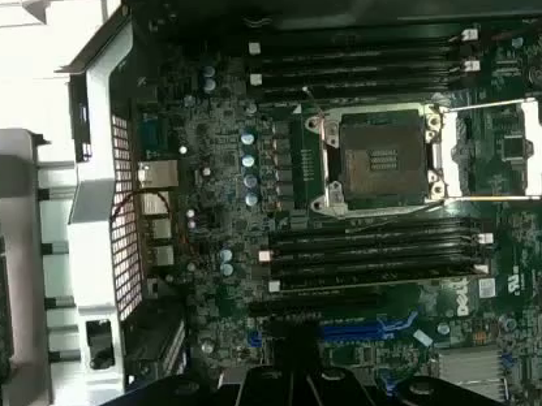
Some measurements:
**Question:** Estimate depth: the spot at 347,148. (in millimeters) Digits only.
**Answer:** 350

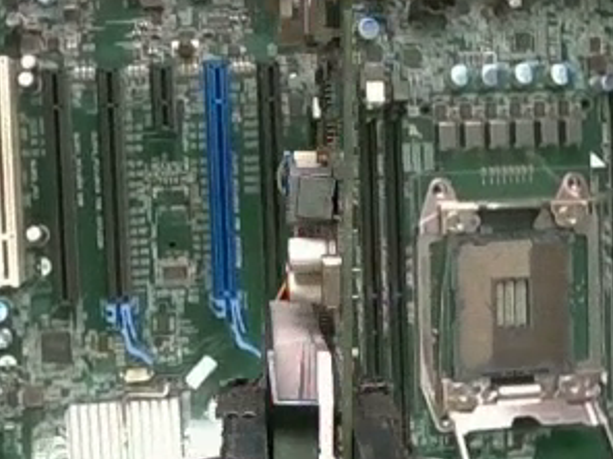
**Question:** Estimate depth: the spot at 203,309. (in millimeters) Digits only.
**Answer:** 322

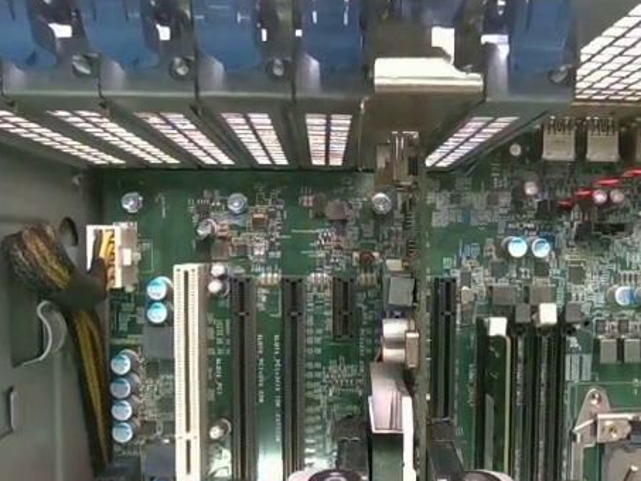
**Question:** Estimate depth: the spot at 548,372. (in millimeters) Digits only.
**Answer:** 224

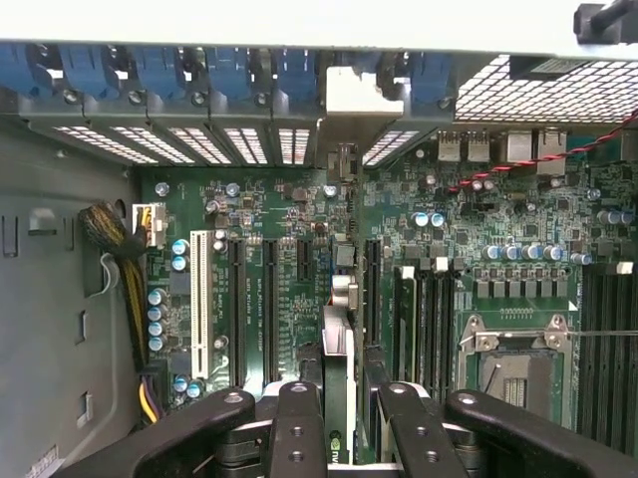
**Question:** Estimate depth: the spot at 104,393. (in millimeters) Digits only.
**Answer:** 198

